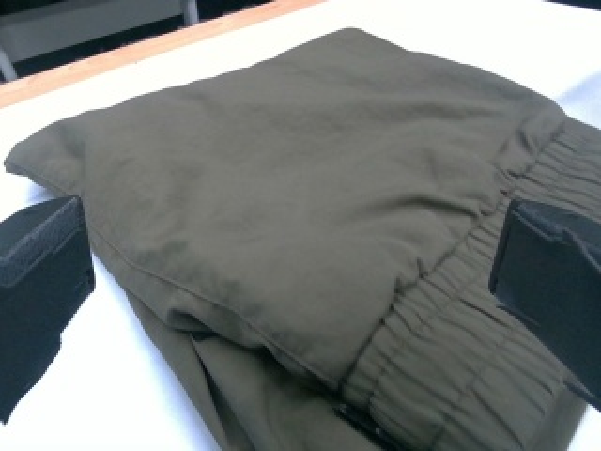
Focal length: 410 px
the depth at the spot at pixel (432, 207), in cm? 17.9 centimetres
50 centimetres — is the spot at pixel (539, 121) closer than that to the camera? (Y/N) Y
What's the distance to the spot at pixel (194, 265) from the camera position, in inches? 5.3 inches
